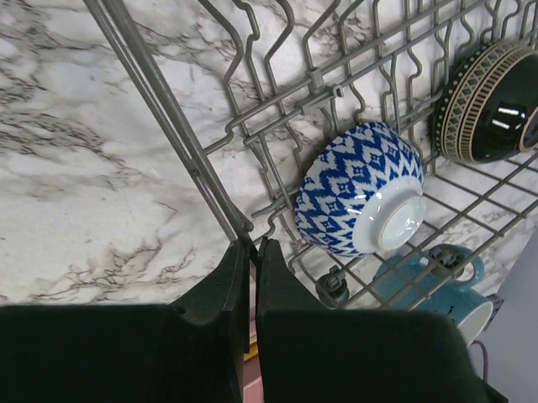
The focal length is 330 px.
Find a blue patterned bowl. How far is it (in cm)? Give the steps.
Position in the image: (361, 206)
Opposite edges: (317, 245), (411, 147)
Apparent size = √((411 - 317)² + (245 - 147)²) = 136 px
True size ≈ 10.2 cm
Distance = focal length · true size / apparent size = 330 · 10.2 / 136 = 24.7 cm
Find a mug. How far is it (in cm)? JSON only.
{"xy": [455, 300], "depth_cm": 31.7}
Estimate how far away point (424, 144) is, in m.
0.32
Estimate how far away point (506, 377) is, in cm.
72.5
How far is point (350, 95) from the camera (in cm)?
24.5
